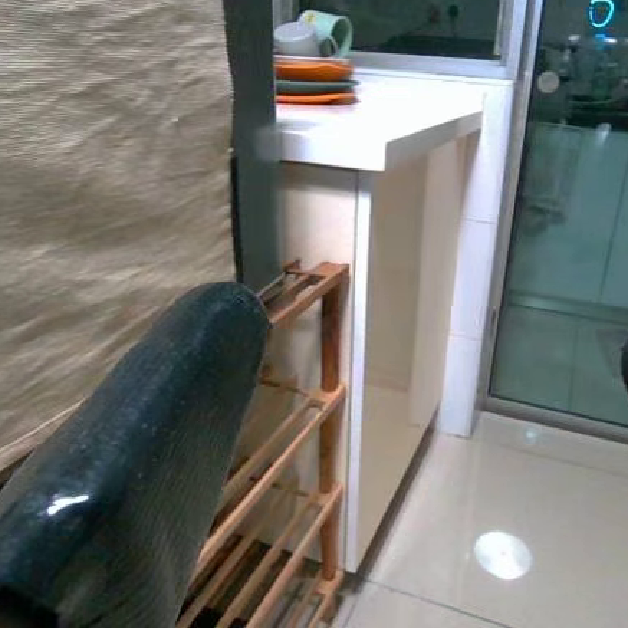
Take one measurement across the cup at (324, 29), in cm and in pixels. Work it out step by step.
Physical size ≈ 6.3 cm
Endpoints: (321, 50), (328, 14)
Apparent size = √((328 − 321)² + (50 − 14)²) = 37 px
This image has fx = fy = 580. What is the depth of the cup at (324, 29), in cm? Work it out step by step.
Distance = focal length × physical size ÷ apparent size = 580 × 6.3 ÷ 37 = 98.8 cm
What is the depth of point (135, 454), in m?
0.060
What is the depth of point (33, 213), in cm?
31.6
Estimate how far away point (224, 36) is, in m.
0.442
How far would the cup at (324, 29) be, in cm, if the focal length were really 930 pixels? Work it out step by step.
Distance = focal length × physical size ÷ apparent size = 930 × 6.3 ÷ 37 = 158.4 cm
